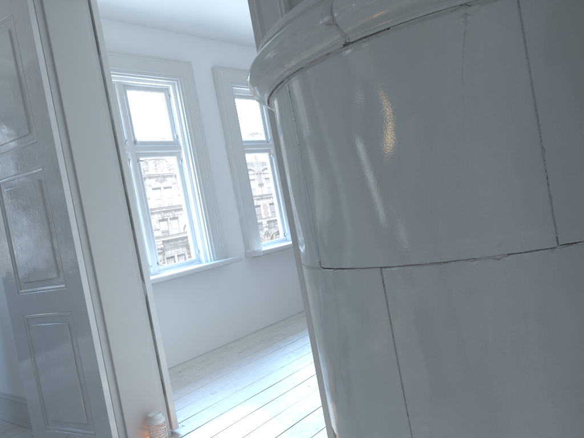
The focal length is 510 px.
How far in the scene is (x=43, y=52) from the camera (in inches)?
94.1

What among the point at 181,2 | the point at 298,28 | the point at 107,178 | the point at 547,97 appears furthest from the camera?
the point at 181,2

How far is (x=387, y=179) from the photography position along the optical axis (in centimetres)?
69

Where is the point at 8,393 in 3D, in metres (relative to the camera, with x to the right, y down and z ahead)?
(-1.94, 1.13, 3.45)

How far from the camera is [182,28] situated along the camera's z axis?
14.6 feet

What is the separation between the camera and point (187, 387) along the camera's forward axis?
3.45 metres

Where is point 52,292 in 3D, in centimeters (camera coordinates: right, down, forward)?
(-119, 32, 252)

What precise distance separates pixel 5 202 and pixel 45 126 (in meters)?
0.54

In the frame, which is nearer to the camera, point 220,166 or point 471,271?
point 471,271

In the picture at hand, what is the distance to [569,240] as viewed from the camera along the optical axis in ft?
2.04

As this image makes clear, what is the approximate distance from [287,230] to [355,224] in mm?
4631

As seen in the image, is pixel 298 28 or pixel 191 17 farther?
pixel 191 17

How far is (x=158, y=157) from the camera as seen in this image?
4278 millimetres

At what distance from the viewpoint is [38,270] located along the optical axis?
2561 millimetres

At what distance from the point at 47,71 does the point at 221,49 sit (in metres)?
2.72

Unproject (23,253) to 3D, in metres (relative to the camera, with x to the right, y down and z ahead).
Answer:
(-1.39, 0.13, 2.61)

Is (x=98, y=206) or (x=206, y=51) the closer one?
(x=98, y=206)

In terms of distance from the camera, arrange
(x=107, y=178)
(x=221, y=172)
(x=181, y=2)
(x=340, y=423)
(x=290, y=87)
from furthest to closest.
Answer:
(x=221, y=172), (x=181, y=2), (x=107, y=178), (x=340, y=423), (x=290, y=87)

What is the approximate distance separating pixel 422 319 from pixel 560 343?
169mm

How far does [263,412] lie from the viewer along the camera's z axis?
9.09 ft

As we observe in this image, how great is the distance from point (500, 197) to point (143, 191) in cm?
379

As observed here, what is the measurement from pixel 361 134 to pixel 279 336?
3.90 metres

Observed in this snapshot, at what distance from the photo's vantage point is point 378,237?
28.2 inches
